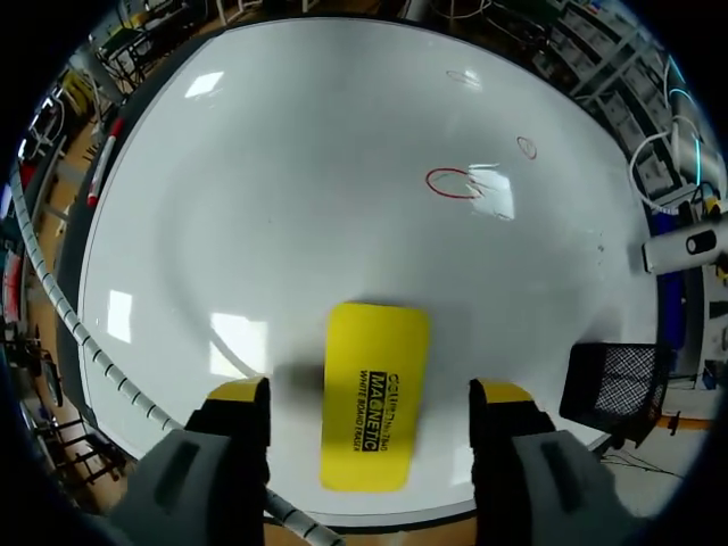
Comparing the point at x=305, y=435 with the point at x=547, y=172, the object at greater depth is the point at x=547, y=172.
The eraser located at x=374, y=394 lies at roughly 10.6 cm from the camera.
Comparing the point at x=336, y=378 and the point at x=390, y=225, the smaller distance from the camera belongs to the point at x=336, y=378.
